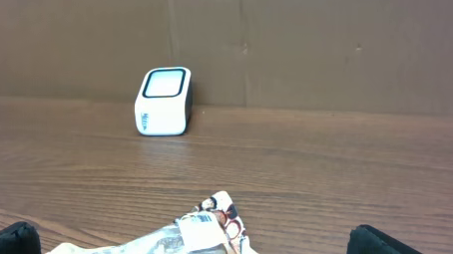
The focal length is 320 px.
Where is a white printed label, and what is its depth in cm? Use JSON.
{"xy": [202, 231], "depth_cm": 30.9}
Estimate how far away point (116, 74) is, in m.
0.747
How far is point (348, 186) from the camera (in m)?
0.393
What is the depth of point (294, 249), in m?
0.316
